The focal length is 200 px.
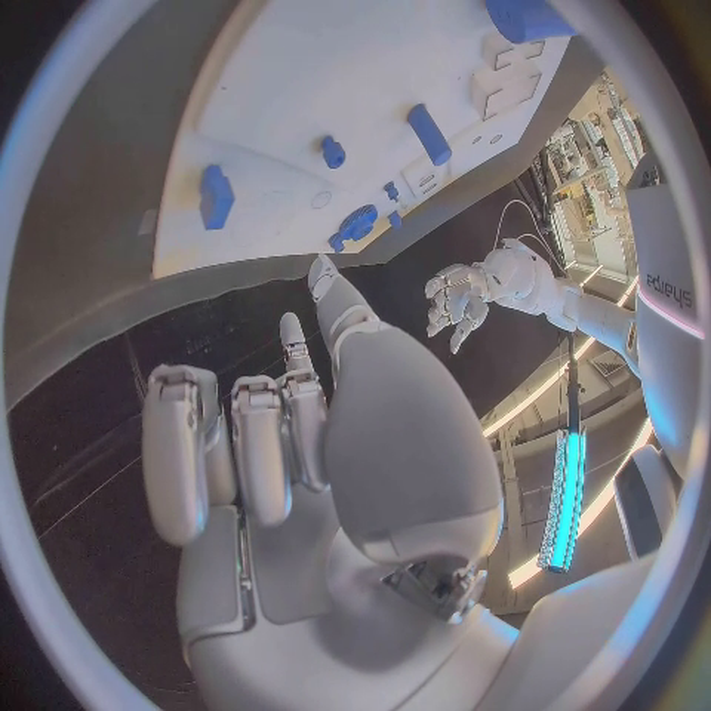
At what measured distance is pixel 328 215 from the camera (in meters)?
0.212

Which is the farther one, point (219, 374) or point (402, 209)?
point (219, 374)

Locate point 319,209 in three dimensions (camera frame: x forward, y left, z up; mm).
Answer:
(191, 32, 124)

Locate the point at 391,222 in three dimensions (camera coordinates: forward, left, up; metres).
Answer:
(0.317, -0.075, 0.185)

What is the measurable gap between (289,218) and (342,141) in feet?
0.298

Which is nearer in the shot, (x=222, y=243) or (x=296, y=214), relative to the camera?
(x=222, y=243)

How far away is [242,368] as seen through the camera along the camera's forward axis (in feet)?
2.227

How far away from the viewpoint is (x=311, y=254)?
11.71 inches

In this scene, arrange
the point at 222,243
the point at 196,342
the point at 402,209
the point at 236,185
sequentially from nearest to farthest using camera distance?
1. the point at 236,185
2. the point at 222,243
3. the point at 402,209
4. the point at 196,342

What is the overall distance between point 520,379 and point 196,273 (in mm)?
1697

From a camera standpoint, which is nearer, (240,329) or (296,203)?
(296,203)

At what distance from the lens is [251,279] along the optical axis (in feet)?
0.820

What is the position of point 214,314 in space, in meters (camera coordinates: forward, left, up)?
(0.613, 0.483, 0.115)

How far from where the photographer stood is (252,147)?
0.246 ft

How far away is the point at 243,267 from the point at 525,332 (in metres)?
1.568

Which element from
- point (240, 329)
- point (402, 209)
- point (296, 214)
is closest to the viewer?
point (296, 214)

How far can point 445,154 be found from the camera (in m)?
0.100

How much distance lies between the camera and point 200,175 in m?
0.077

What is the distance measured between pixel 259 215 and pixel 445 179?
292 millimetres

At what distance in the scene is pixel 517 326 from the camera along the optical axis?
104.6 centimetres

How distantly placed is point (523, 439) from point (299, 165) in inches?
138.89

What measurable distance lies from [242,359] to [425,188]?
0.705 meters

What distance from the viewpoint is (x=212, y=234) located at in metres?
0.125
